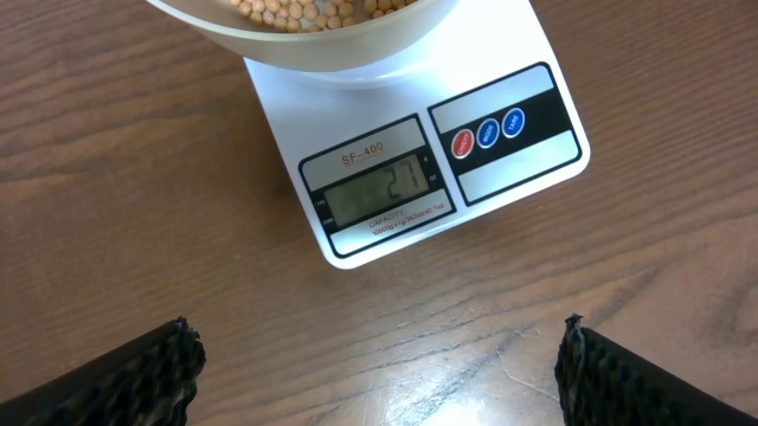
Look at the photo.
[request] Sighting down the gripper, is the scale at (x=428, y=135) within 5 cm of that line?
[reply] Yes.
[request] Distance from the jaw tips to the scale along the approach axis? Use centimeters. Number only.
[reply] 12.5
